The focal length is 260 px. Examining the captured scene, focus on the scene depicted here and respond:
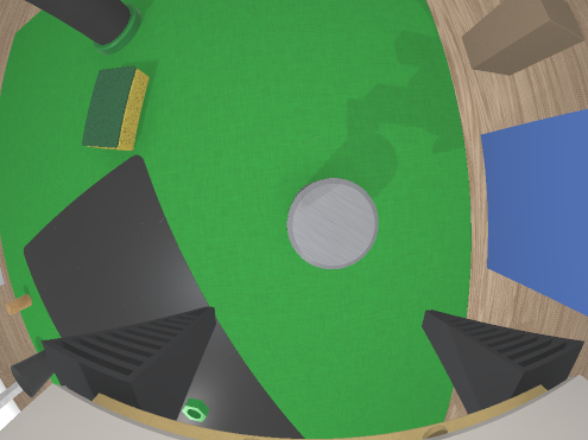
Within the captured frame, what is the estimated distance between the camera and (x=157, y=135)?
29.1cm

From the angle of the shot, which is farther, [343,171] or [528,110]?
[528,110]

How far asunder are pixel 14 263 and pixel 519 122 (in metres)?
2.09

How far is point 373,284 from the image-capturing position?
1.014 feet

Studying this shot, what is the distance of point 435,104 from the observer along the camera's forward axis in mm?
277

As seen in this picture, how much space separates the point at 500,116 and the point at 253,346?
1513mm

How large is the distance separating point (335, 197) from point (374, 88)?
191mm

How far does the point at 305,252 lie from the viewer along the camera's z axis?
180mm

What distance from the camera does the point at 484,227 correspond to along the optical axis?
107.1cm

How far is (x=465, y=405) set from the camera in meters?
0.06

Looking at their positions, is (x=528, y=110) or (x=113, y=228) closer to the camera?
(x=113, y=228)

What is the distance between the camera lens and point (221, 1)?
264 millimetres

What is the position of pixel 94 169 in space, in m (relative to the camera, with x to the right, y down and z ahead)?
(-0.294, -0.071, 0.298)

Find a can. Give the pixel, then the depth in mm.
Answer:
(333, 223), 177 mm

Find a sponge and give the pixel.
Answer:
(115, 108)

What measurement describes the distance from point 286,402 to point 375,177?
1.173ft

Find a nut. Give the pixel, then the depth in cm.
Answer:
[197,406], 32.7 cm

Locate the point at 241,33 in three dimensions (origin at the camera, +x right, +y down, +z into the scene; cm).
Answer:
(-7.0, -24.0, 27.1)

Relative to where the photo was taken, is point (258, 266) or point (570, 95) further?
point (570, 95)

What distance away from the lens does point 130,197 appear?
0.30 m
